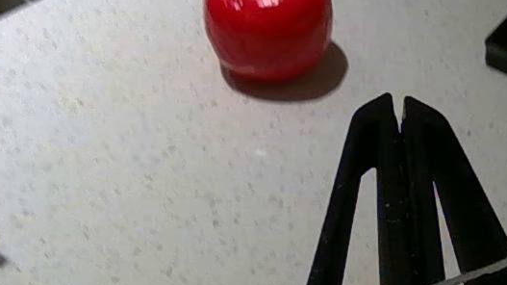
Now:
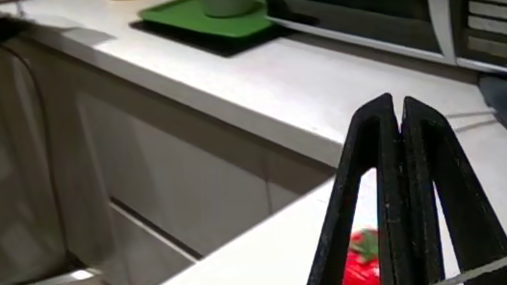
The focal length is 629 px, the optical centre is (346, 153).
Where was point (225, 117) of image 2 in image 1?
out of view
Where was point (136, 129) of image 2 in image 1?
out of view
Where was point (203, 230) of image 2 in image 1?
out of view
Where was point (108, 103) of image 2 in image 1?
out of view
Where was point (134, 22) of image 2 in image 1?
out of view
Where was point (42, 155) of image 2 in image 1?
out of view
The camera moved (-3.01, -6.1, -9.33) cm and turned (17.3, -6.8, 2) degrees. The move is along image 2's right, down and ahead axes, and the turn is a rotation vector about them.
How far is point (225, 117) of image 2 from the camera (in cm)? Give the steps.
Match in image 1: out of view, so can't triangulate
Depth ≈ 86.8 cm
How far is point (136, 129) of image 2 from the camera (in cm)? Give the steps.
Match in image 1: out of view, so can't triangulate
Depth ≈ 112.8 cm
